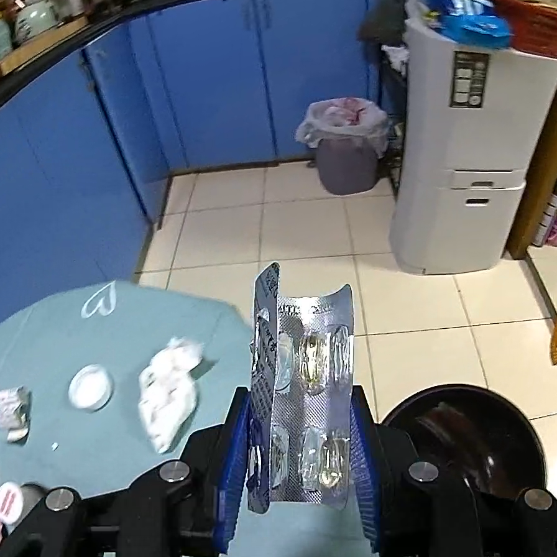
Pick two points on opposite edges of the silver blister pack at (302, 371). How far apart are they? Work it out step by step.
Physical size ≈ 7.4 cm
Edge pixels: (297, 501), (305, 297)
Apparent size = √((305 - 297)² + (501 - 297)²) = 204 px
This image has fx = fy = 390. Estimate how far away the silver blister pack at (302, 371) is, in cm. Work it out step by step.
Distance from the camera = focal length × physical size / apparent size = 390 × 7.4 / 204 = 14.1 cm
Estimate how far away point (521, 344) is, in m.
0.956
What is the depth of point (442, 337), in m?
0.996
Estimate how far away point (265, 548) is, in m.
0.220
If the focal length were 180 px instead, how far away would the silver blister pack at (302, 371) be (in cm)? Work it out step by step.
Distance from the camera = focal length × physical size / apparent size = 180 × 7.4 / 204 = 6.5 cm
